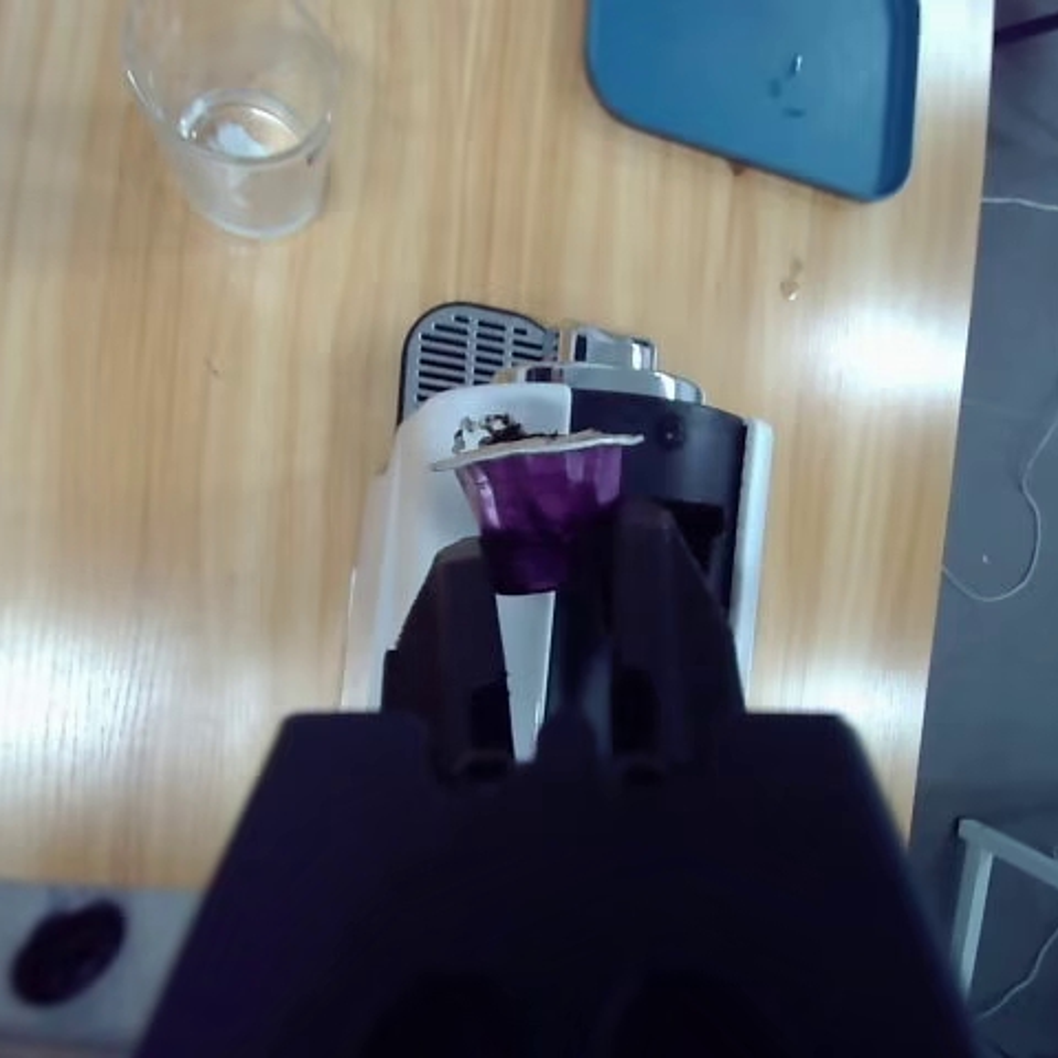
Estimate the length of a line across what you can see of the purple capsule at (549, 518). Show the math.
Real size ≈ 2.6 cm
Edges: (534, 437), (561, 582)
Apparent size = √((561 − 534)² + (582 − 437)²) = 147 px
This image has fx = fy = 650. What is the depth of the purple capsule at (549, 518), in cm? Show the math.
Depth = focal length × real size / apparent size = 650 × 2.6 / 147 = 11.5 cm
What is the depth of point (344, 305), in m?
0.328
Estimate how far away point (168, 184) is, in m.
0.296
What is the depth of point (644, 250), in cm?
38.6
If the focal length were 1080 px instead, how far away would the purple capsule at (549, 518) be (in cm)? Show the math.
Depth = focal length × real size / apparent size = 1080 × 2.6 / 147 = 19.1 cm
